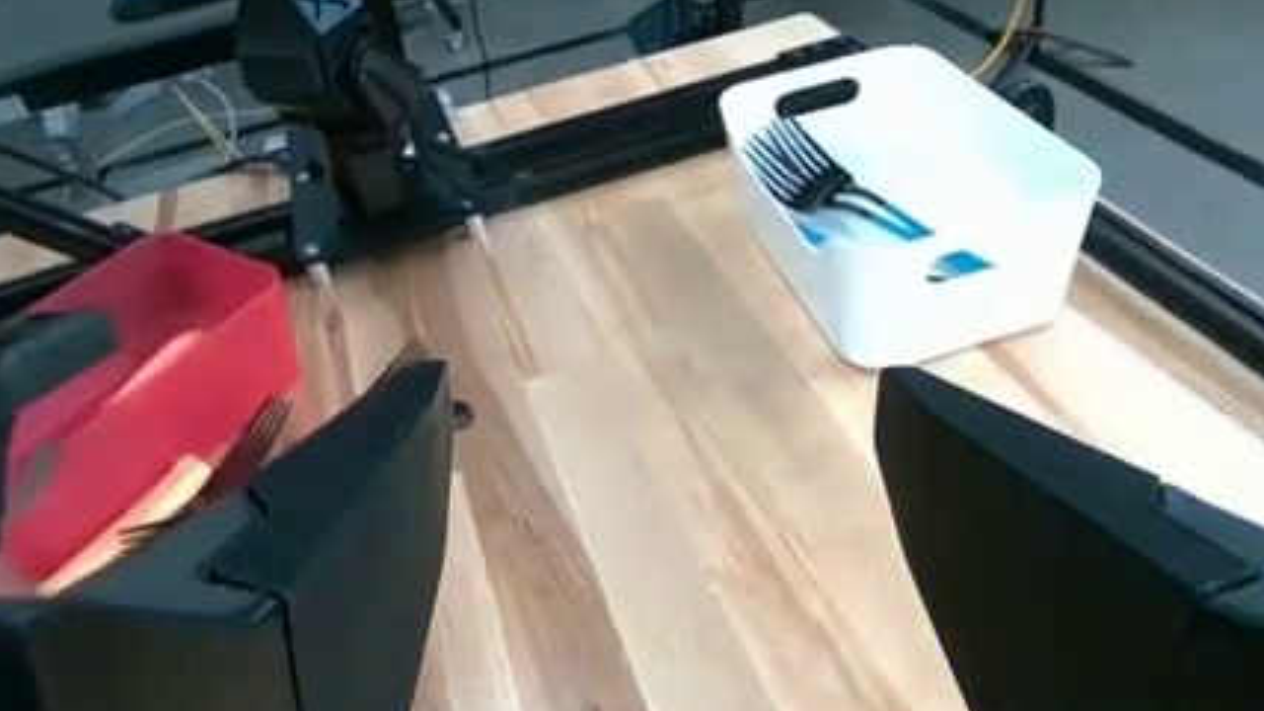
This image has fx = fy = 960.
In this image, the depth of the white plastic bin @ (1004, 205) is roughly 516 millimetres.
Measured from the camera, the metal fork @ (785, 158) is 594 millimetres away.
